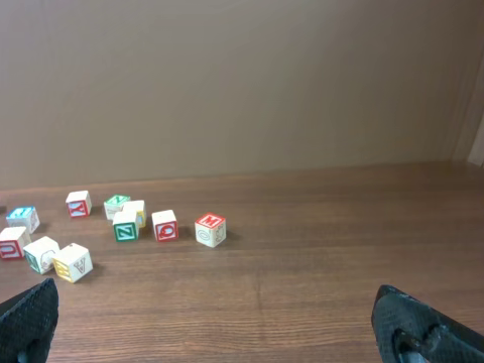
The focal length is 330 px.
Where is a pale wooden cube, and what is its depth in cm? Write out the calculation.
Pixel: (72, 260)
Edge pixels: (57, 274), (88, 251)
Apparent size = √((88 − 57)² + (274 − 251)²) = 39 px
Real size ≈ 4.5 cm
Distance = focal length × real size ÷ apparent size = 330 × 4.5 ÷ 39 = 38.1 cm
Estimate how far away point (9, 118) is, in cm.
57.3
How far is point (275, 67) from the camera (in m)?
0.557
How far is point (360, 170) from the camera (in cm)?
61.5
